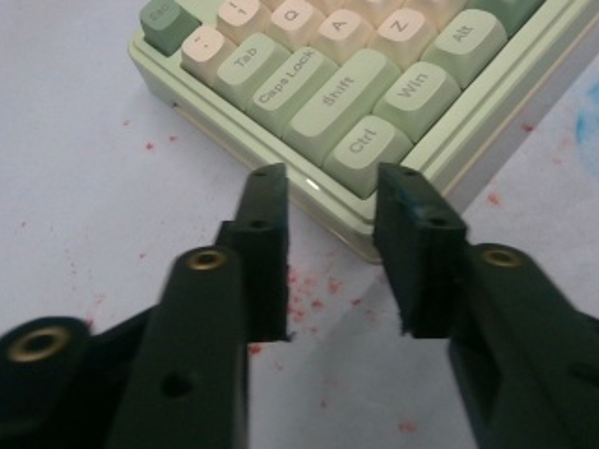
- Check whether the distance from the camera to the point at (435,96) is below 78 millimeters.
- No
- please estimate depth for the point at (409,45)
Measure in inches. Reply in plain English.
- Seen from the camera, the point at (409,45) lies at a depth of 6.8 inches.
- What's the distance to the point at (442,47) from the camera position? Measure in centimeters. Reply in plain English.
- The point at (442,47) is at a depth of 16.6 centimeters.
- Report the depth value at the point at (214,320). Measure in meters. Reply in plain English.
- The point at (214,320) has a depth from the camera of 0.064 meters.
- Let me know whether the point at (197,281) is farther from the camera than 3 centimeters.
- Yes
